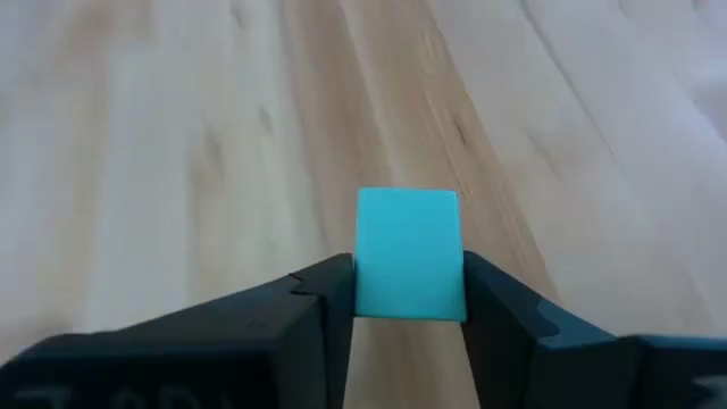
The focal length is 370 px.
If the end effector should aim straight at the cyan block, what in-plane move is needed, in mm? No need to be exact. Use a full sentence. For a straight-on approach to the cyan block, shift the end effector 1 millimetre to the right and 9 millimetres up.
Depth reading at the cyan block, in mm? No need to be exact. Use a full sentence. The cyan block appears at a camera distance of 97 millimetres.
